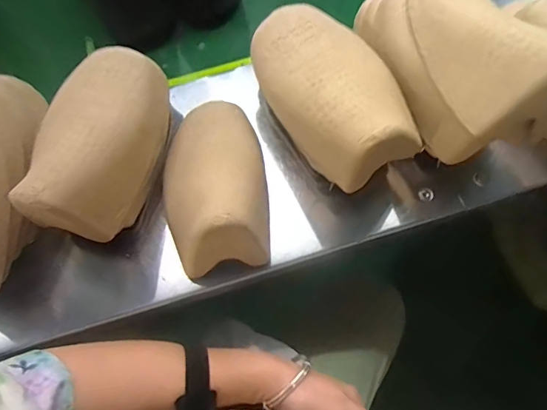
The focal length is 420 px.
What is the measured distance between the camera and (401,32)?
389mm

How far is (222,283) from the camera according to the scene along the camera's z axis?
403 mm

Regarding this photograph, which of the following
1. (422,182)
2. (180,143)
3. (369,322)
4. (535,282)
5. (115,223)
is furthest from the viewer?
(535,282)

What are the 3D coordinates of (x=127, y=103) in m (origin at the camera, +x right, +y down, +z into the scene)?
(-0.129, -0.089, 0.364)

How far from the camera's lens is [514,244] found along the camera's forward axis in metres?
1.054

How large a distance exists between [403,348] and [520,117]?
900mm

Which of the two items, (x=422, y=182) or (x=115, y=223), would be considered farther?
(x=422, y=182)

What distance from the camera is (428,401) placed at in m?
1.052

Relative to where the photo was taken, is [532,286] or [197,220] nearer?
[197,220]

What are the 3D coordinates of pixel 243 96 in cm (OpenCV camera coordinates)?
(-3.9, -13.7, 52.5)

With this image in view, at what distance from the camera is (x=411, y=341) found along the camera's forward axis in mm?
1104

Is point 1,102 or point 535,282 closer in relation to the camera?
point 1,102

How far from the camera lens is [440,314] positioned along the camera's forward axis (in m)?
1.108

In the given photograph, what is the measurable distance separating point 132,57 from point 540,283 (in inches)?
41.89

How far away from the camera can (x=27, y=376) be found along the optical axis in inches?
11.91

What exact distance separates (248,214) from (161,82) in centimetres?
15.8

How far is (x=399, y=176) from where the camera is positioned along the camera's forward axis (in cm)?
46.4

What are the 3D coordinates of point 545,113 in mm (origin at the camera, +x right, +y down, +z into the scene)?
(212, -71, 331)

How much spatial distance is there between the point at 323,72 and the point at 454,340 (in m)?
0.956

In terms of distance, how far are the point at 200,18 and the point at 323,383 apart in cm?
45.6

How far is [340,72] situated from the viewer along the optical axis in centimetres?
35.6

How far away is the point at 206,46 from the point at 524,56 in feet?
1.215

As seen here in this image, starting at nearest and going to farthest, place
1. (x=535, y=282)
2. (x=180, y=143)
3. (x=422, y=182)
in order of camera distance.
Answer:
(x=180, y=143) < (x=422, y=182) < (x=535, y=282)
